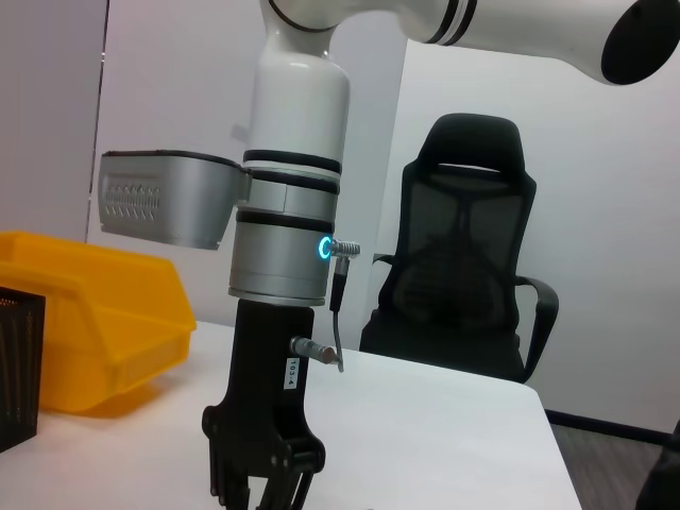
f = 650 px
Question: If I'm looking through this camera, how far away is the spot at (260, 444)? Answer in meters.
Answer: 0.368 m

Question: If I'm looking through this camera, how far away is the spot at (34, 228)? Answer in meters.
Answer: 0.784 m

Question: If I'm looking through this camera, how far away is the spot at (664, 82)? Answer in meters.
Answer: 2.327 m

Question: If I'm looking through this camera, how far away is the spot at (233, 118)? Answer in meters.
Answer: 0.859 m

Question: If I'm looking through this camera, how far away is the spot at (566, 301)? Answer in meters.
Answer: 2.484 m

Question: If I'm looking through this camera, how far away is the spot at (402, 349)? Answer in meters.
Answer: 2.021 m

